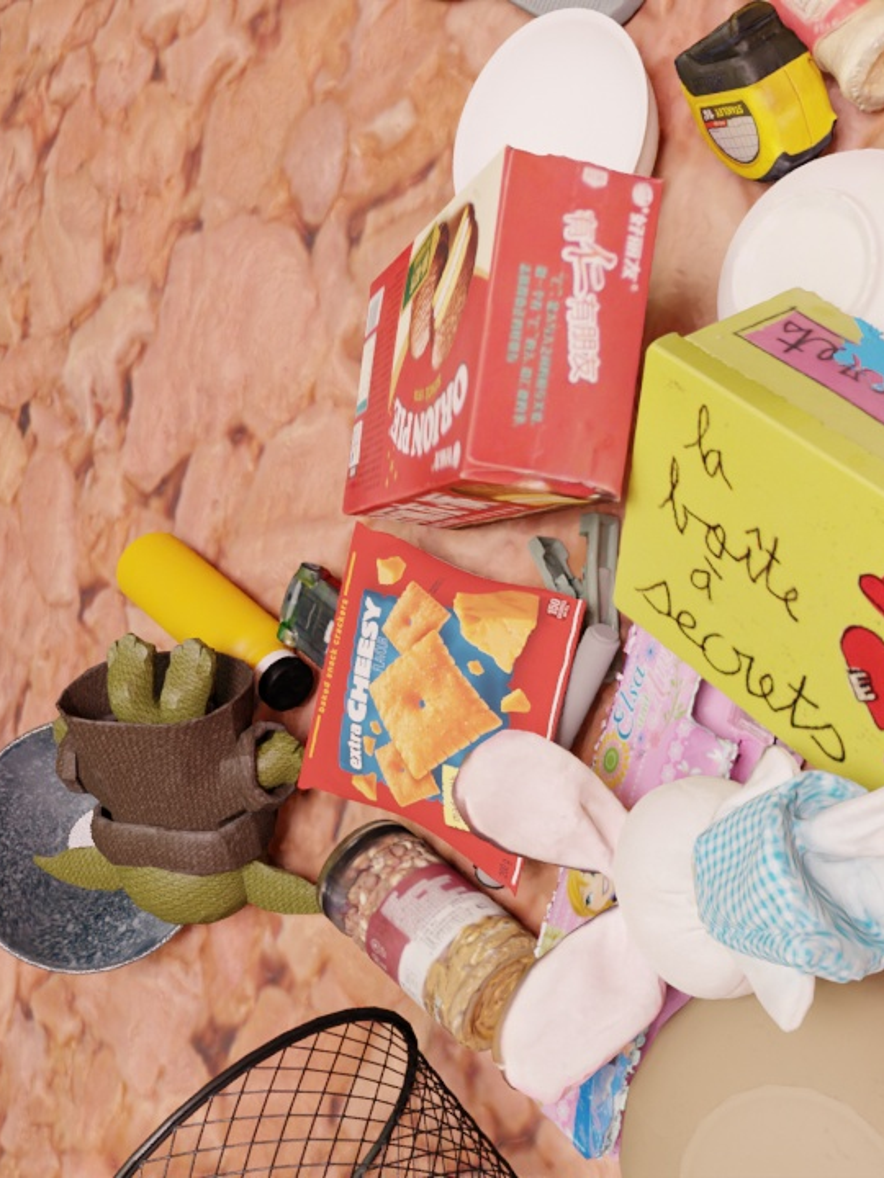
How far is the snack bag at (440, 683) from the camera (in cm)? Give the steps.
Endpoints: (563, 595), (489, 886)
True span ≈ 13.4 cm
Span in pixels = √((563 - 489)² + (886 - 595)²) = 300 px
Focal length ≈ 1500 px
Depth = focal length × true span / span in pixels = 1500 × 13.4 / 300 = 67.0 cm
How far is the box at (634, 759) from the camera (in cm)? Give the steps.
Endpoints: (705, 680), (562, 1132)
True span ≈ 19.1 cm
Span in pixels = √((705 - 562)² + (1132 - 680)²) = 474 px
Depth = focal length × true span / span in pixels = 1500 × 19.1 / 474 = 60.4 cm
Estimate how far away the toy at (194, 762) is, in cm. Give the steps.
Endpoints: (183, 642), (183, 925)
True span ≈ 14.2 cm
Span in pixels = 925 - 642 = 283 px
Depth = focal length × true span / span in pixels = 1500 × 14.2 / 283 = 75.3 cm
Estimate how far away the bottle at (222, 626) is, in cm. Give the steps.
Endpoints: (127, 546), (309, 699)
True span ≈ 12.7 cm
Span in pixels = √((309 - 127)² + (699 - 546)²) = 238 px
Depth = focal length × true span / span in pixels = 1500 × 12.7 / 238 = 80.0 cm
